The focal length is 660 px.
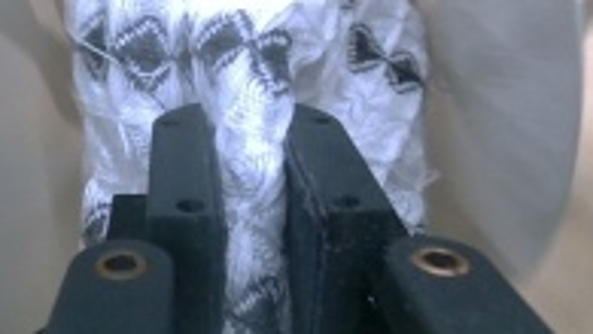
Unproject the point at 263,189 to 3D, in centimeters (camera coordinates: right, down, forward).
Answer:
(-0.5, 0.3, 8.8)

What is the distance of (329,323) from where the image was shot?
0.08 m

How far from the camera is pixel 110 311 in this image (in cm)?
6.1

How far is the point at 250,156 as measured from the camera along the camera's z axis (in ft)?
0.29

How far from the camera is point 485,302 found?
0.07 meters

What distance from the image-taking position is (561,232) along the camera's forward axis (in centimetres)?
24.3

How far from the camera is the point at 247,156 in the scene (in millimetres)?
89

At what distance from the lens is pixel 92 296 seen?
6.2 centimetres

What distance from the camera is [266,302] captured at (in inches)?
3.38

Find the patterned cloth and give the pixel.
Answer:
(229, 16)
